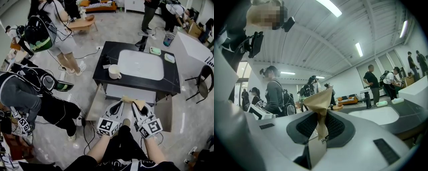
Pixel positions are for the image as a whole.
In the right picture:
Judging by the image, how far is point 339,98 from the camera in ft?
12.77

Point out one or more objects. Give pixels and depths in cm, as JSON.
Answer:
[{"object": "bag", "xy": [320, 100], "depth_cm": 8.9}]

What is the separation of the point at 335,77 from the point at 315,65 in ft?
7.88

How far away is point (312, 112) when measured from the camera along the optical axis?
0.291ft

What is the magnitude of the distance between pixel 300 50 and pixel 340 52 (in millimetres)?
1783

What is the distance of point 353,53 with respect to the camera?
7.589ft

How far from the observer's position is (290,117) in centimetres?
6.2

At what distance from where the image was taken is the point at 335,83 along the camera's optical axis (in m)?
4.66

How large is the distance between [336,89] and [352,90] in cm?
137.8

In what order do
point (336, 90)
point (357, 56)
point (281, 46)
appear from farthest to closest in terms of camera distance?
point (336, 90) > point (357, 56) > point (281, 46)

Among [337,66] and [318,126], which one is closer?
[318,126]

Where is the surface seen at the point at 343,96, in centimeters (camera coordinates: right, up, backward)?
(190.4, -98.4, -401.8)

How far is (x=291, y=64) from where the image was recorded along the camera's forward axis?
238.4 centimetres

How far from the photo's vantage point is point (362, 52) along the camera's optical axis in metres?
1.84

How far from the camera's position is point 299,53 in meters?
1.87

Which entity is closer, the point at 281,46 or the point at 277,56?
the point at 281,46

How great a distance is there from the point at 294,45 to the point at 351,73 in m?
4.02

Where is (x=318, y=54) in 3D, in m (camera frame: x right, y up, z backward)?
(-0.140, 1.466, -2.208)
